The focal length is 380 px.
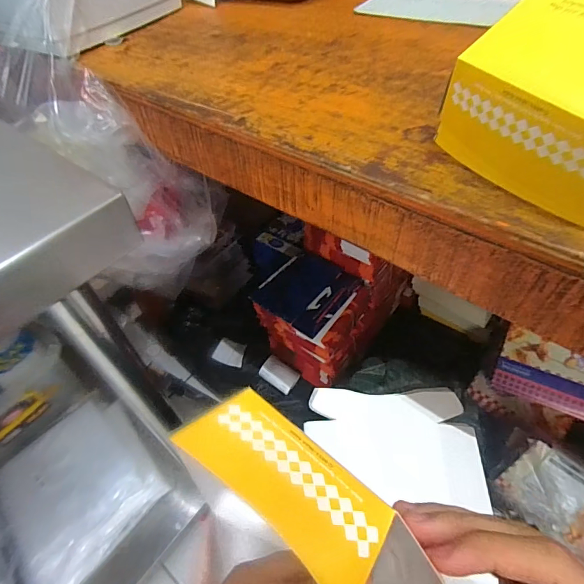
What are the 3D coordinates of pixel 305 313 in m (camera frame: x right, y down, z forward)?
(0.024, 0.040, 0.743)

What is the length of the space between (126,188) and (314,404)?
12.87 inches

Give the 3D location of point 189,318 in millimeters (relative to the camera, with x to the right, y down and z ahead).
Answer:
(-285, 72, 1044)

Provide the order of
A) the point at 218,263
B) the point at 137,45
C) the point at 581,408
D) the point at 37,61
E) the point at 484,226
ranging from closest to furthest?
1. the point at 484,226
2. the point at 37,61
3. the point at 137,45
4. the point at 581,408
5. the point at 218,263

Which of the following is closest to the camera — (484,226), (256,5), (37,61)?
(484,226)

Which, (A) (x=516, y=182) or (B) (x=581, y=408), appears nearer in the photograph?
(A) (x=516, y=182)

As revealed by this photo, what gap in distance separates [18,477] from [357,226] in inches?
31.18

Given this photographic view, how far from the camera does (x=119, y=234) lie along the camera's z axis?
0.23 m

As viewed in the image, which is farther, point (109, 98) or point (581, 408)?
point (581, 408)

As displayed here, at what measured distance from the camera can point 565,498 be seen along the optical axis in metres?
0.65

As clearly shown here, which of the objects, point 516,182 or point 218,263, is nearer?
point 516,182

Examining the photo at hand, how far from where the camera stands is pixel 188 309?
1.05 m

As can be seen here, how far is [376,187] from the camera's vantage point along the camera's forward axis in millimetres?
244

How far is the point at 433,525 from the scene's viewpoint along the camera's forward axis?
179 mm

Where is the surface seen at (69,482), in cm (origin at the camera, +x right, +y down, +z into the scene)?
(-41.8, 35.4, 71.0)

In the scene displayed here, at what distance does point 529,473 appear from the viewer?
66.1 cm

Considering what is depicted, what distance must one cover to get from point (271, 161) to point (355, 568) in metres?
0.25

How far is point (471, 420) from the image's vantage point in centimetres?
79.6

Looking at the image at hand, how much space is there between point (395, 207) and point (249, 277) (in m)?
0.88

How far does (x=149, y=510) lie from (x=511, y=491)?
651 millimetres

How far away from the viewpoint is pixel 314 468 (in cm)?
17.8

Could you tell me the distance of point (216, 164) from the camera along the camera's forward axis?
1.131ft

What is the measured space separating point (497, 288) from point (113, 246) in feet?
0.77
